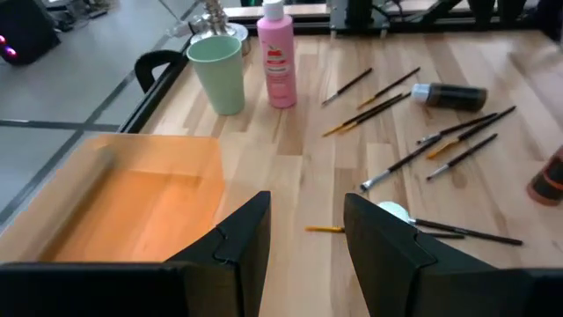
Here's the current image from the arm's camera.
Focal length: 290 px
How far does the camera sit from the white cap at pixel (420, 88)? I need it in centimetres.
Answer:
44.5 cm
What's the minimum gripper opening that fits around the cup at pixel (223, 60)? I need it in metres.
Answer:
0.067 m
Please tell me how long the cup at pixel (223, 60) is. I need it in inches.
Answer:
4.7 in
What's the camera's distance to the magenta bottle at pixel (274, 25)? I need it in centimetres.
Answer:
38.4 cm
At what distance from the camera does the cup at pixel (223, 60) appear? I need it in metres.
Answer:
0.400 m
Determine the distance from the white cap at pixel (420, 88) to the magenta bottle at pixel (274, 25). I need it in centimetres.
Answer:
24.5 cm
